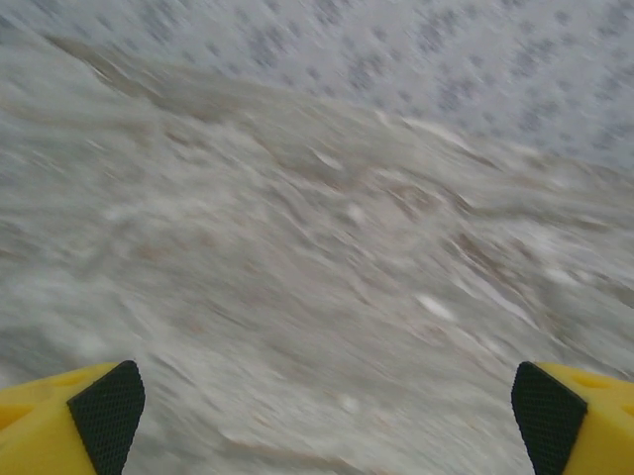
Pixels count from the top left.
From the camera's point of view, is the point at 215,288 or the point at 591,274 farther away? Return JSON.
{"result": "point at 591,274"}
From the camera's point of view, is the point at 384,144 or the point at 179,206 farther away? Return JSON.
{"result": "point at 384,144"}
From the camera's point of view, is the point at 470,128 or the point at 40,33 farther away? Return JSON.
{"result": "point at 470,128"}
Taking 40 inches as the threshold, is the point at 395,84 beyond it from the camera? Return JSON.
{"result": false}
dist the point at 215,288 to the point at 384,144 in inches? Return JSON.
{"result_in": 10.0}
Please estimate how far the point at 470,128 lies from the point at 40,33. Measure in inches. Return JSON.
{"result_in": 19.8}
